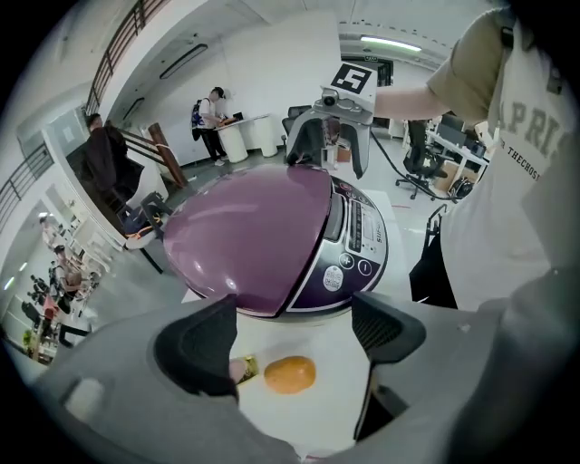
camera-nearest of point 195,167 and point 205,277: point 205,277
farther from lens, the cooker at 271,240 or point 292,171: point 292,171
point 304,238 vs point 333,154 nearer: point 304,238
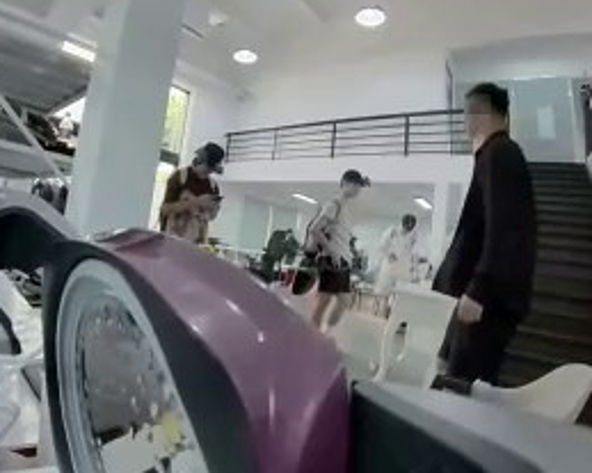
camera-nearest of point 122,158 and point 12,7: point 122,158
farther from lens, point 424,55 or point 44,241: point 424,55
point 376,35 vs point 44,5 nearer: point 44,5
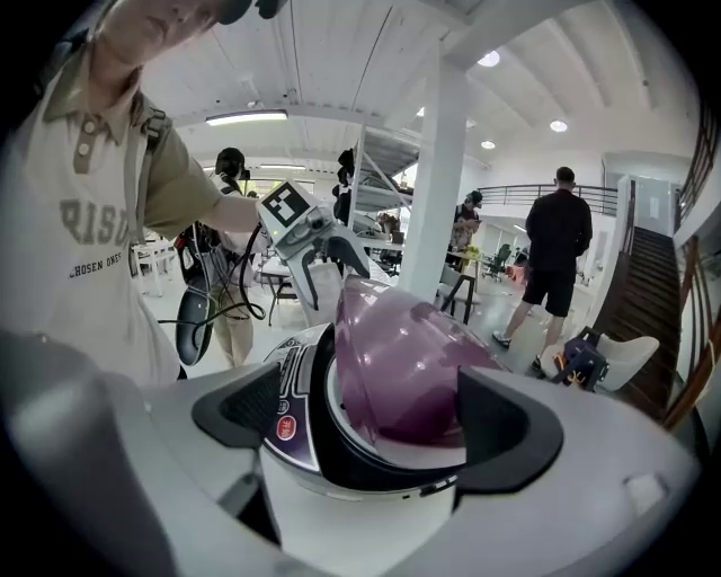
camera-nearest of point 288,394 and point 404,192: point 288,394
farther from lens, point 366,205 or point 508,267: point 508,267
point 465,207 vs point 345,210 nearer: point 345,210
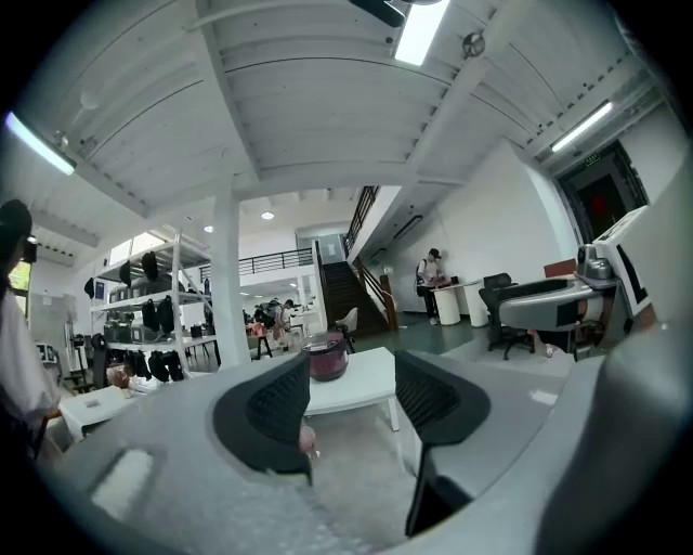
camera-nearest of point 498,312 and the rice cooker at 325,356: rice cooker at 325,356
farther from lens, point 368,156 or point 262,142: point 368,156
point 493,317 vs point 435,205 nearer: point 493,317
